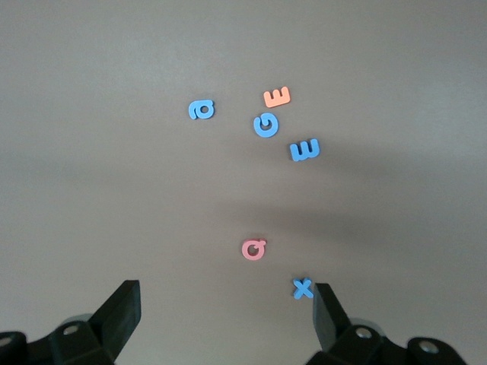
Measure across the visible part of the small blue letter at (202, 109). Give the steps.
True size ≈ 3.4 cm
Edge pixels: (189, 109), (214, 109)
Apparent size = 214 − 189 = 25 px
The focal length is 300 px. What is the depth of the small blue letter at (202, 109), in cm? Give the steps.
Distance = focal length × true size / apparent size = 300 × 3.4 / 25 = 40.8 cm
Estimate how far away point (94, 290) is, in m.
0.476
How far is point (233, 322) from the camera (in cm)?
47.7
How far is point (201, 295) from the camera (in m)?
0.468
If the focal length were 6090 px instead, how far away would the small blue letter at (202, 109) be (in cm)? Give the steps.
Distance = focal length × true size / apparent size = 6090 × 3.4 / 25 = 828.2 cm
